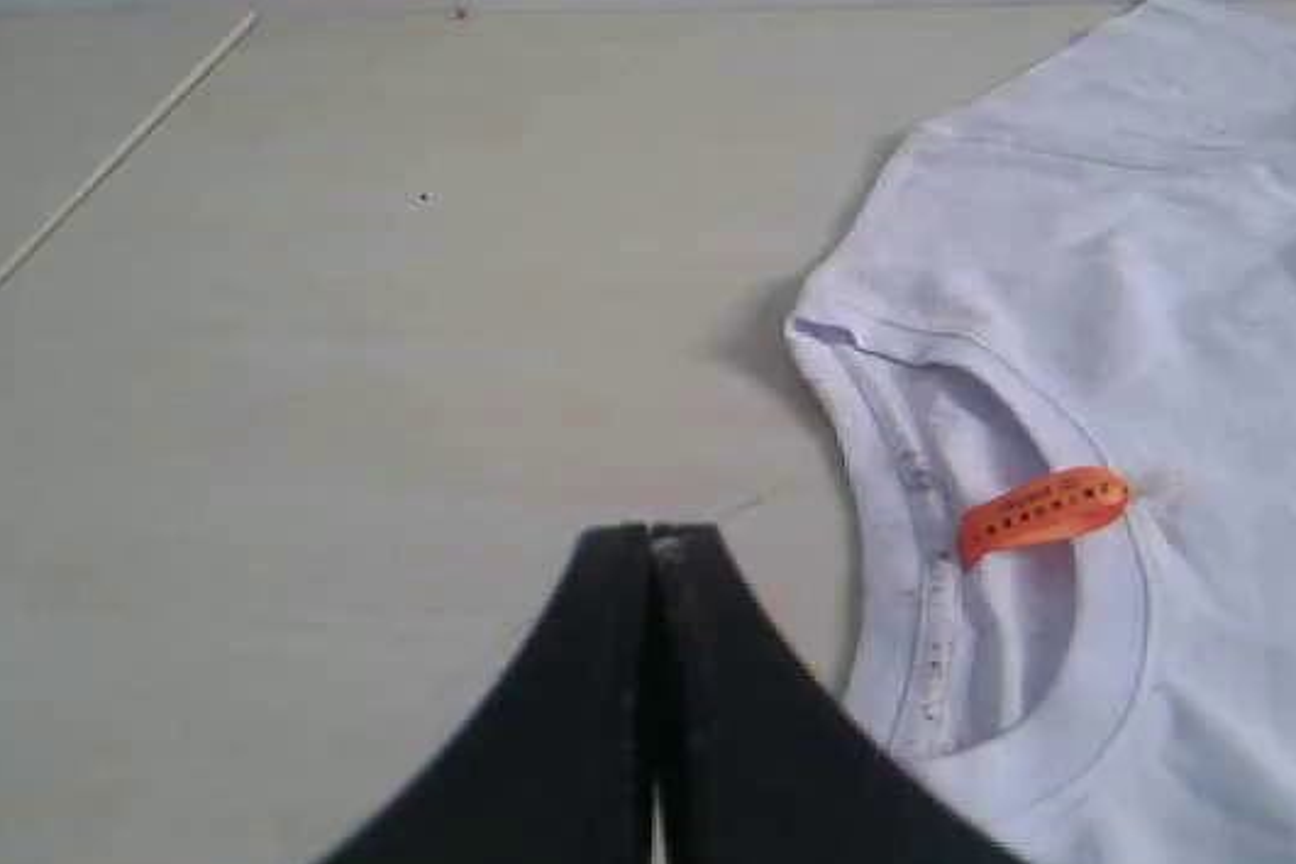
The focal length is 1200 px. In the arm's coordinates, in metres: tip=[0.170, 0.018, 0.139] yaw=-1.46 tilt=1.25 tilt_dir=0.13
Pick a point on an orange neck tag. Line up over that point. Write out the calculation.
Orange neck tag: at (1075, 501)
Where the gripper would land: below the image
Offset right in the image ≈ 0.113 m
Offset up in the image ≈ 0.153 m
Image right, in the arm's axes = (cos(yaw), sin(yaw)) = (cos(-1.46), sin(-1.46)) = (0.111, -0.994)
Image up, in the arm's axes = (-sin(yaw), cos(yaw)) = (0.994, 0.111)
Move = offset right × image right + offset up × image up = 0.113 × (0.111, -0.994) + 0.153 × (0.994, 0.111) = (0.165, -0.095) m
Target = tip + move = (0.170, 0.018) + (0.165, -0.095) = (0.335, -0.077) m
Distance to move = √(0.165² + (-0.095)²) = 0.190 m
Lined up already (within 0.02 m)? 0.190 ≥ 0.02, so no
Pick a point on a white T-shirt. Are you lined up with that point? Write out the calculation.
White T-shirt: at (1092, 269)
Where the gripper would land: below the image
Offset right in the image ≈ 0.157 m
Offset up in the image ≈ 0.280 m
Image right, in the arm's axes = (cos(yaw), sin(yaw)) = (cos(-1.46), sin(-1.46)) = (0.111, -0.994)
Image up, in the arm's axes = (-sin(yaw), cos(yaw)) = (0.994, 0.111)
Move = offset right × image right + offset up × image up = 0.157 × (0.111, -0.994) + 0.280 × (0.994, 0.111) = (0.296, -0.125) m
Target = tip + move = (0.170, 0.018) + (0.296, -0.125) = (0.466, -0.107) m
Distance to move = √(0.296² + (-0.125)²) = 0.321 m
Lined up (within 0.02 m)? 0.321 ≥ 0.02, so no
